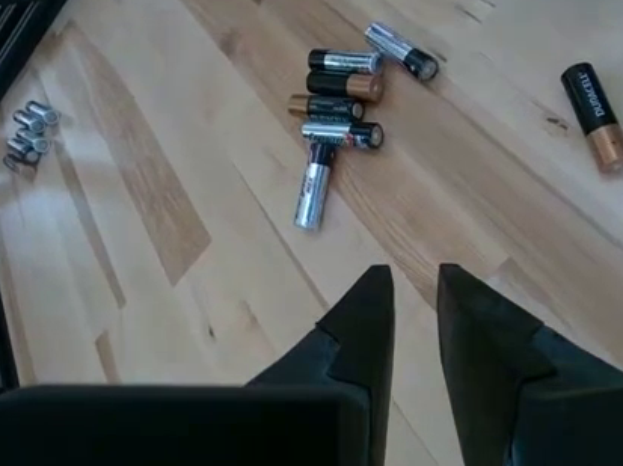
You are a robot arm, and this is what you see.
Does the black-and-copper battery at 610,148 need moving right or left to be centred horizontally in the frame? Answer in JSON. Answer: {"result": "left"}
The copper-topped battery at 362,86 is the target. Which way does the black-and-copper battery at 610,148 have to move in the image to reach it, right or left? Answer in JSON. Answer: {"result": "left"}
